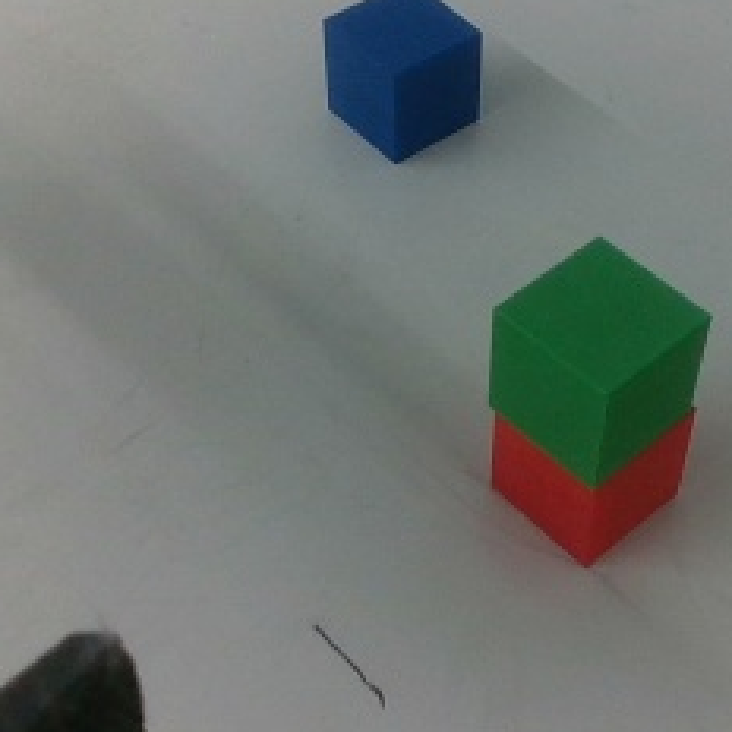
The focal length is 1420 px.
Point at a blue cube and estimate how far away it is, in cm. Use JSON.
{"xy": [402, 67], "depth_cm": 61.8}
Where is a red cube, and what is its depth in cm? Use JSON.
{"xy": [585, 500], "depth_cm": 48.8}
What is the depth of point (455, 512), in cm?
53.1
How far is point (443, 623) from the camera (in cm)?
50.0
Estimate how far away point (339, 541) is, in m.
0.521
